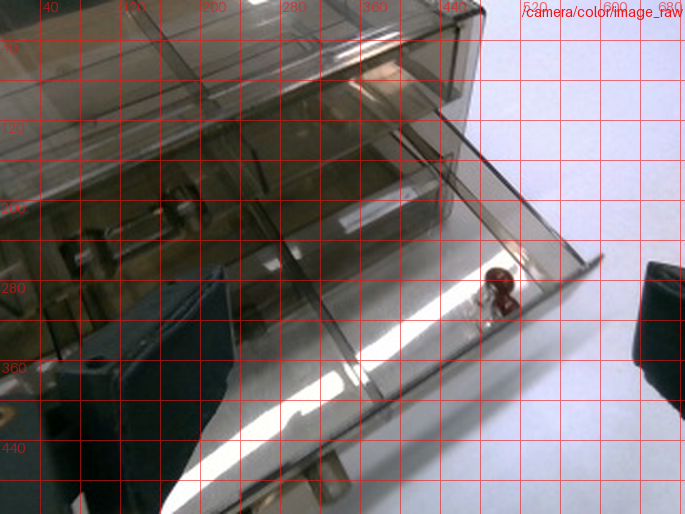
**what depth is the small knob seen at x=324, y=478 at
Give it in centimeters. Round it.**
12

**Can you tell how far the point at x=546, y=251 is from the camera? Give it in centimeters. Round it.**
15

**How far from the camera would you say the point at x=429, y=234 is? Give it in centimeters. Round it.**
22

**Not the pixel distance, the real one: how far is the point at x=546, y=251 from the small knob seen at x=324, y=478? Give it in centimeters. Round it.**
10

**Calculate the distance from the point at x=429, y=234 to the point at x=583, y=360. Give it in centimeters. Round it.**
9

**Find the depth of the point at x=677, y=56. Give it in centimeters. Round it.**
28

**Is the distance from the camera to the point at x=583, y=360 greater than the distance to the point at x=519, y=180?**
No.

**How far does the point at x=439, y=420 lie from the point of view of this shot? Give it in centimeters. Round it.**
17

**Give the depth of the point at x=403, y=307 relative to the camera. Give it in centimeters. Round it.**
20

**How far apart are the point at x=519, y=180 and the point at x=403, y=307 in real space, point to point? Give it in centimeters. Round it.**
10

